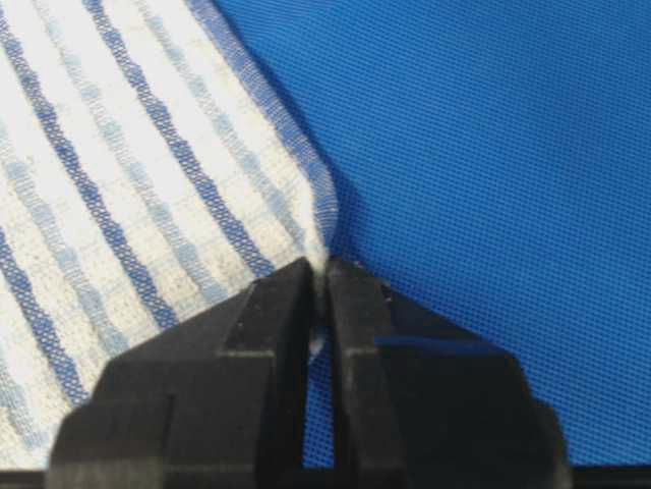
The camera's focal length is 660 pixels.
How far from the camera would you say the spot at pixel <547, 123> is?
0.173m
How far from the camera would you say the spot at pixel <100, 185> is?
0.172m
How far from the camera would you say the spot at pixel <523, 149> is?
0.171m
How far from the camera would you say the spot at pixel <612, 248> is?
0.165m
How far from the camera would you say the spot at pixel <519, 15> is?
0.181m
